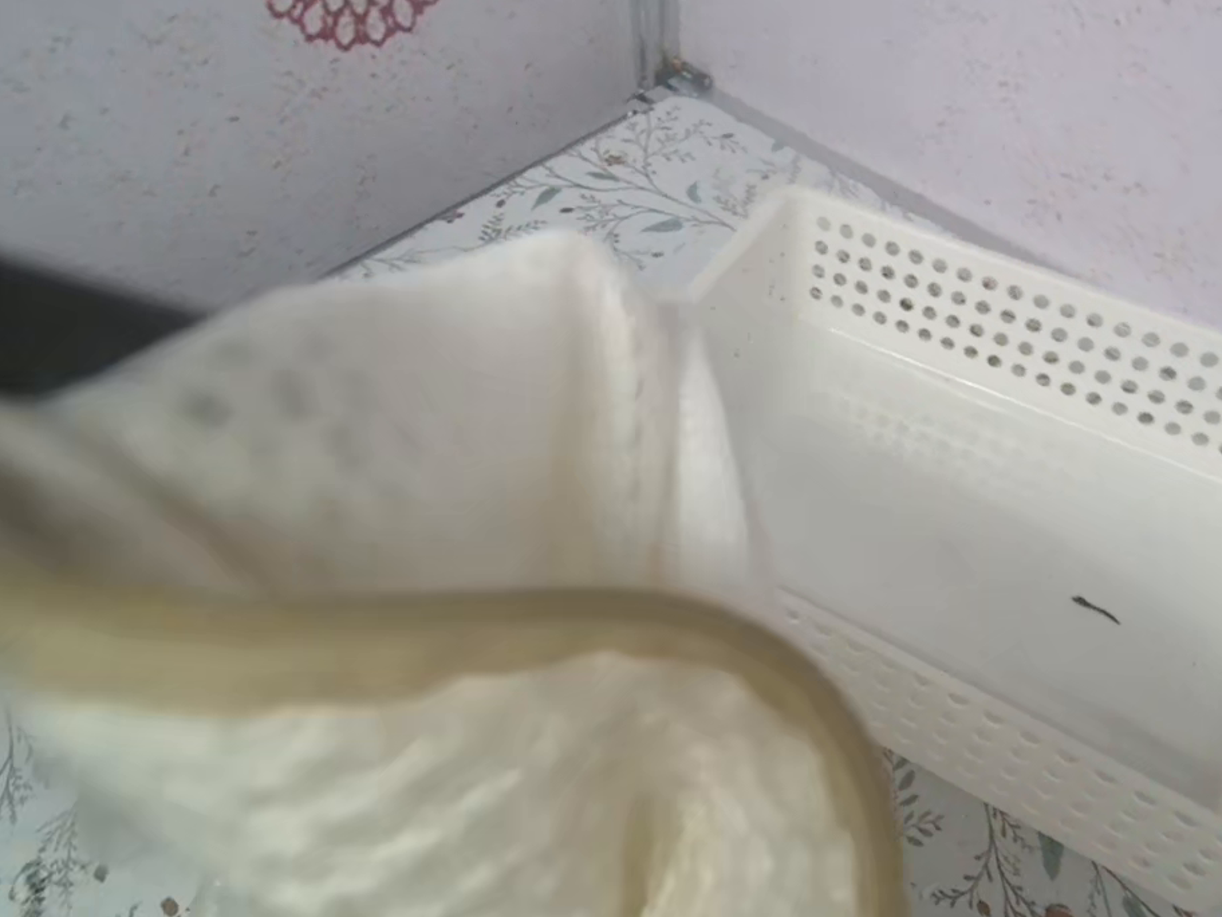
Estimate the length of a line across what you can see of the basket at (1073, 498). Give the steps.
True size: about 25.8 cm
Edges: (947, 780), (1114, 298)
Size in the image = sqrt((1114 - 947)^2 + (780 - 298)^2) = 510 px
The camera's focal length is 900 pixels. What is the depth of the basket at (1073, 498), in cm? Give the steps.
Depth = focal length * true size / size in the image = 900 * 25.8 / 510 = 45.5 cm
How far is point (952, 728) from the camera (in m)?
0.369
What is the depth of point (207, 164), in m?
0.606
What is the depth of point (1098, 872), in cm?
38.3
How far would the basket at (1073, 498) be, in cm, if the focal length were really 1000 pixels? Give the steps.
Depth = focal length * true size / size in the image = 1000 * 25.8 / 510 = 50.6 cm
